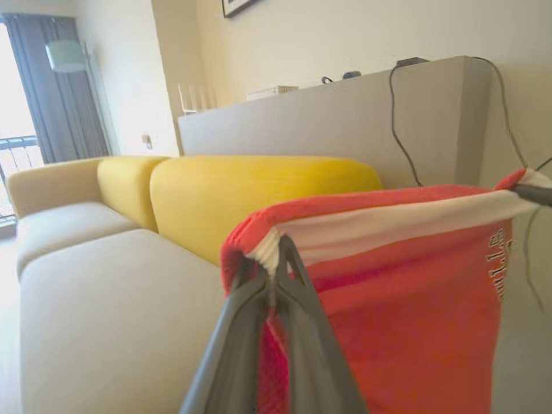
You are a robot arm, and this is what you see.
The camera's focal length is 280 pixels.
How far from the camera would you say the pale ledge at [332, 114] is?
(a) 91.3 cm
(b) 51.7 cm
(a) 91.3 cm
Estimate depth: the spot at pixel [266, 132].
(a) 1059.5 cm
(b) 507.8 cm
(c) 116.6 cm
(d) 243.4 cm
(c) 116.6 cm
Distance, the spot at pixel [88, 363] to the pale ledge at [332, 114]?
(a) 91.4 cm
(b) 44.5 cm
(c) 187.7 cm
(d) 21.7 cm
(a) 91.4 cm
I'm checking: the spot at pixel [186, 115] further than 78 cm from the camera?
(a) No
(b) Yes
(b) Yes
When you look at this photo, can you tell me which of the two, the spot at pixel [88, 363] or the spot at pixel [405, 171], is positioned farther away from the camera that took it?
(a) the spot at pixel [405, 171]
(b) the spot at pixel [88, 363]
(a) the spot at pixel [405, 171]
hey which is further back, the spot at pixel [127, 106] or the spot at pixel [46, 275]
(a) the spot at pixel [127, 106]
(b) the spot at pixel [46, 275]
(a) the spot at pixel [127, 106]
